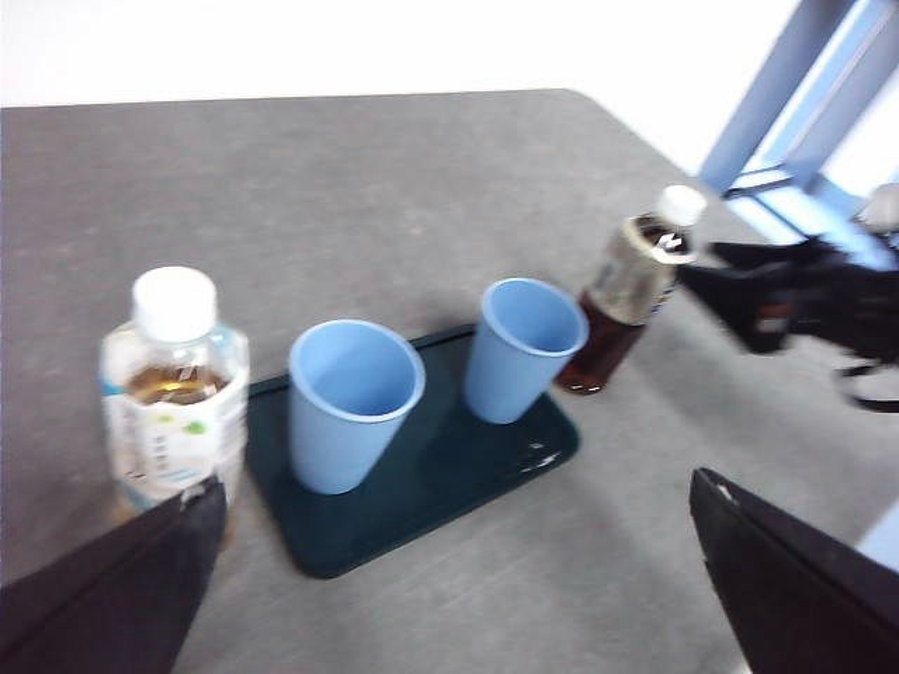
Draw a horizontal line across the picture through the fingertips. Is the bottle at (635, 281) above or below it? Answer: above
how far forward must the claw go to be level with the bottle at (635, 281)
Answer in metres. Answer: 0.377 metres
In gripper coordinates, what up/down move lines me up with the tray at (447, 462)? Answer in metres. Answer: 0.197 metres down
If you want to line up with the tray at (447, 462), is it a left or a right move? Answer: left
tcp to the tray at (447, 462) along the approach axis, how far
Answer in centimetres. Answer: 33.1 centimetres
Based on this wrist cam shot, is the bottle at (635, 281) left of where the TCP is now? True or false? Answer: false
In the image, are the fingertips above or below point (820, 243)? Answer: below
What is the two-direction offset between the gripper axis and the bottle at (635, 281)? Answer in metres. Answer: 0.136 metres right, 0.062 metres down
